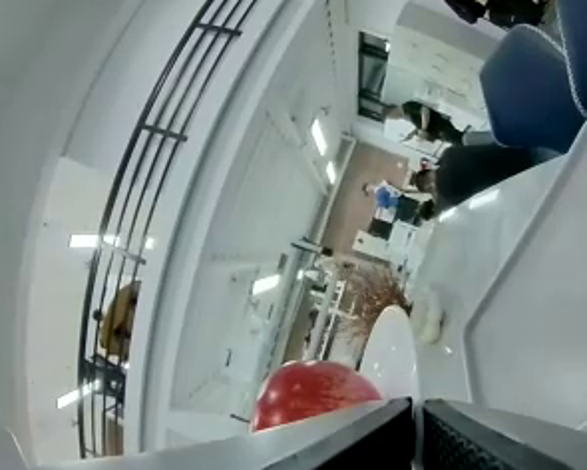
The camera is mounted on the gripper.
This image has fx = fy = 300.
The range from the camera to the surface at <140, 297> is 2.86 metres.
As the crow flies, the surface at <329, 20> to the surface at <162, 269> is 3.83 metres.
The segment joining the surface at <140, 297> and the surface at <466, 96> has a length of 4.63 metres.
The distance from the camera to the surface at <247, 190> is 4.01 metres.
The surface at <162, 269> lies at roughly 2.83 metres from the camera.
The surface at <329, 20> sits 3.94 metres from the camera.
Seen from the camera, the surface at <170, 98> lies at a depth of 3.31 metres.
